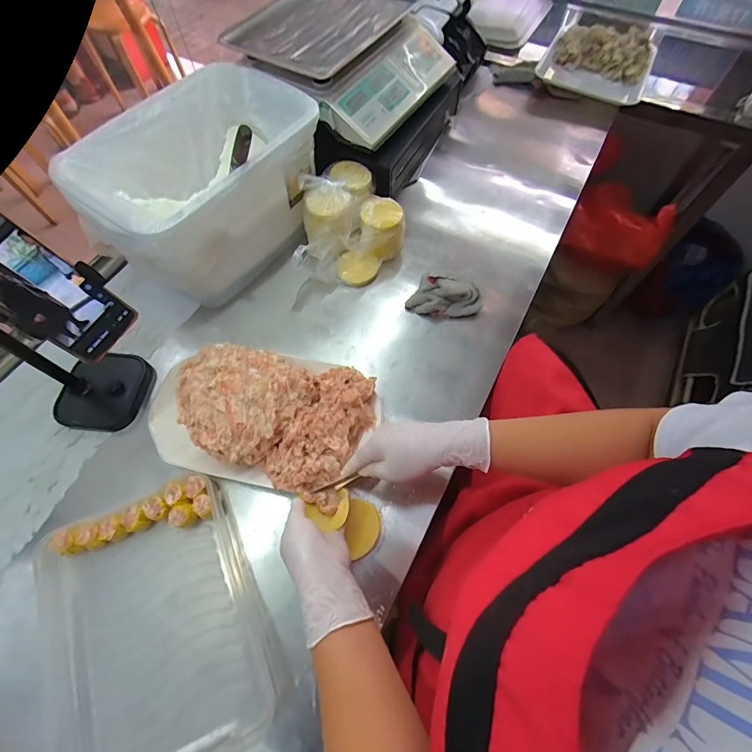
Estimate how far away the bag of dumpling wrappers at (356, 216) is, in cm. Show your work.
Endpoints: (349, 161), (350, 286)
Physical size ≈ 22.4 cm
Size in pixels = √((350 − 349)² + (286 − 161)²) = 125 px
Focal length ≈ 380 px
Depth = focal length × physical size ÷ size in pixels = 380 × 22.4 ÷ 125 = 68.1 cm
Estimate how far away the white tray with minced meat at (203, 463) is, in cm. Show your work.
Endpoints: (147, 427), (382, 417)
Physical size ≈ 33.2 cm
Size in pixels = √((382 − 147)² + (427 − 417)²) = 235 px
Depth = focal length × physical size ÷ size in pixels = 380 × 33.2 ÷ 235 = 53.7 cm
